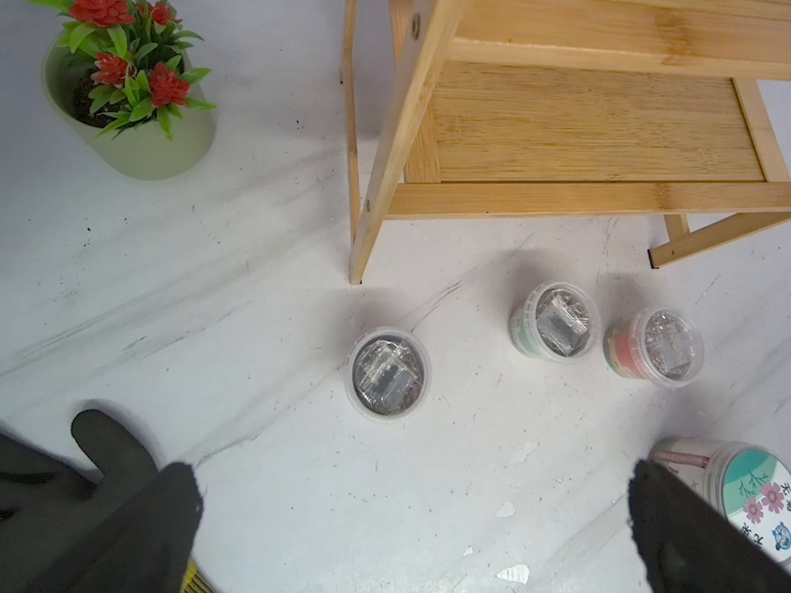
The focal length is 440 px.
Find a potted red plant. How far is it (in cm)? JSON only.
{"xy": [121, 78], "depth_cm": 31.1}
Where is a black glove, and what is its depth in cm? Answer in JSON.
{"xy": [17, 507], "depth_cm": 30.9}
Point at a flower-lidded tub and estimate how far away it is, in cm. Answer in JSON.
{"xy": [742, 479], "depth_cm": 35.8}
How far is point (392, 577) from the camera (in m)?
0.363
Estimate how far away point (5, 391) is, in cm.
34.6
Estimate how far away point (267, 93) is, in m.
0.462
